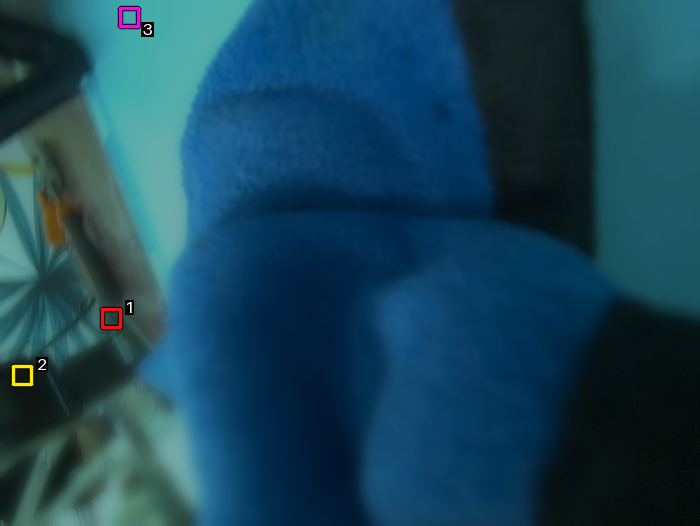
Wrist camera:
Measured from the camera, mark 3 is 0.097m away.
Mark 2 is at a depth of 0.274m.
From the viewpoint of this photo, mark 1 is 0.359m away.
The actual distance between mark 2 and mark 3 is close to 0.356m.
